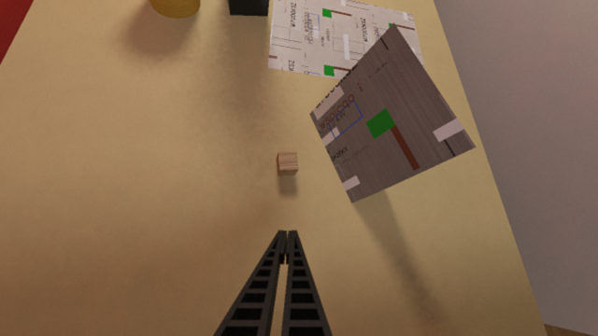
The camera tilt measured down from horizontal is 67°.
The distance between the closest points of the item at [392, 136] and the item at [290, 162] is 5.2 cm.
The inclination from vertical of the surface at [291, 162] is 90°.
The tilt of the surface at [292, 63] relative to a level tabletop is 0°.
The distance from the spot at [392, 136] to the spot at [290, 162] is 12.4 cm.
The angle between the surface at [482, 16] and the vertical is 0°.
